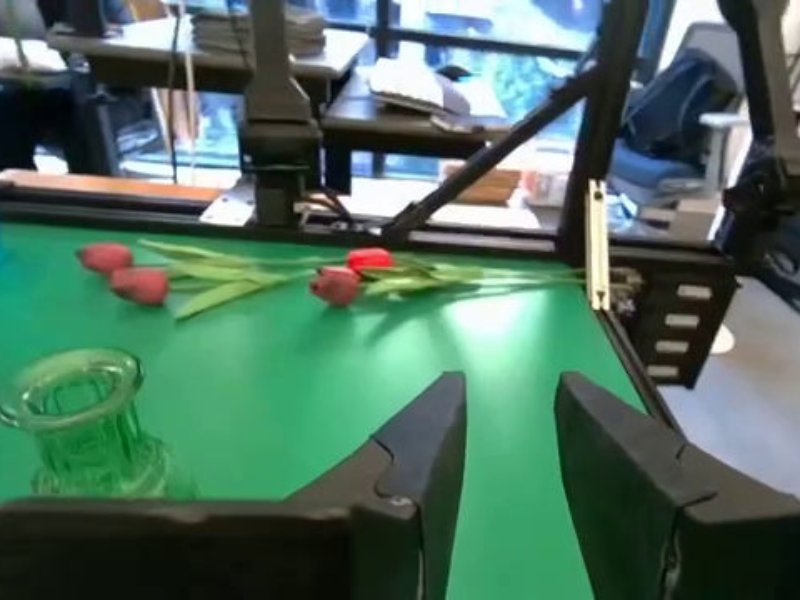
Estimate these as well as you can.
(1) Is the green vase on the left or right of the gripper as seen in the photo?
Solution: Pretty sure it's left.
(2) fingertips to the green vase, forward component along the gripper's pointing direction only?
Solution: That'd be 3.7 inches.
